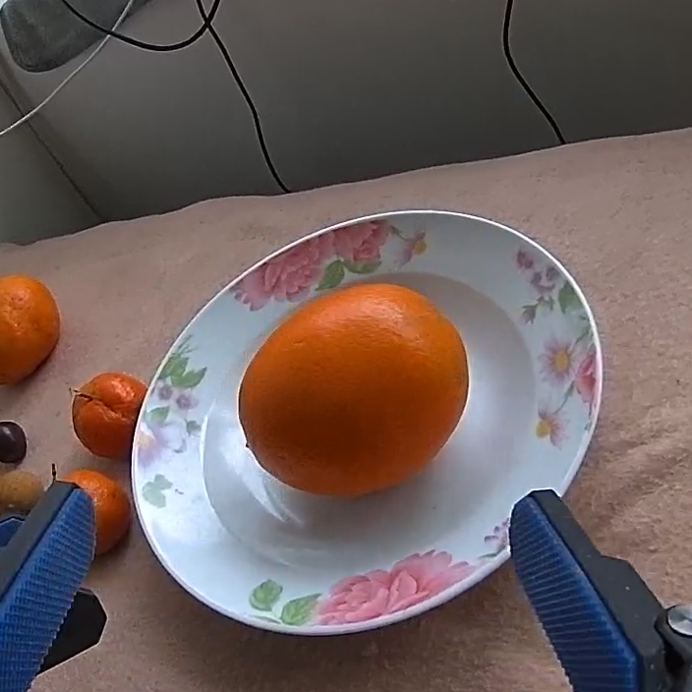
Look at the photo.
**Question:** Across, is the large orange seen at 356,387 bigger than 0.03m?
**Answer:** yep

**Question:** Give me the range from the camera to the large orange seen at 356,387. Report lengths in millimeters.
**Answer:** 171mm

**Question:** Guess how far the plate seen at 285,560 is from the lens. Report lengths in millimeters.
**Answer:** 194mm

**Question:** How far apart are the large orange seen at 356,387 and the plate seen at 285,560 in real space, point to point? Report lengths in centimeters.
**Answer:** 6.9cm

